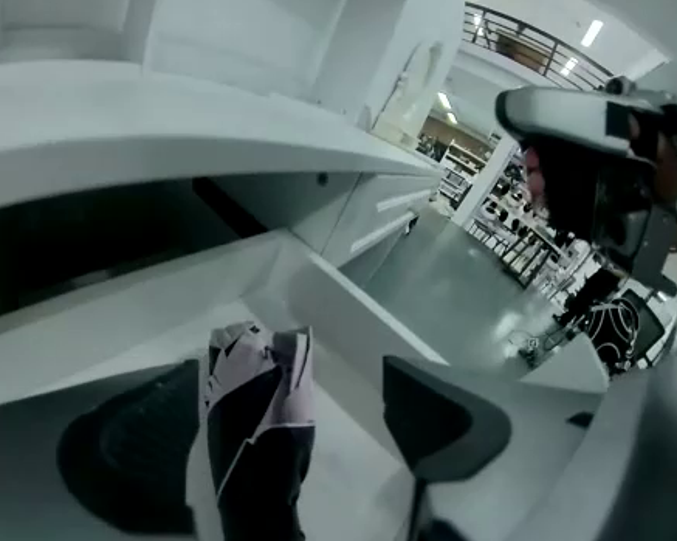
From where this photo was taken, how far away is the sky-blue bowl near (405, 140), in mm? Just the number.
No sky-blue bowl in this image.
which is deeper point (279, 194) or point (234, 42)
point (234, 42)
If I drew a straight line from point (355, 208) to point (377, 456), how long would it be, in mm? Just the number.
258
Depth-wise, how much farther is point (395, 182) than the drawer near (92, 321), in mm? Just the number.
192
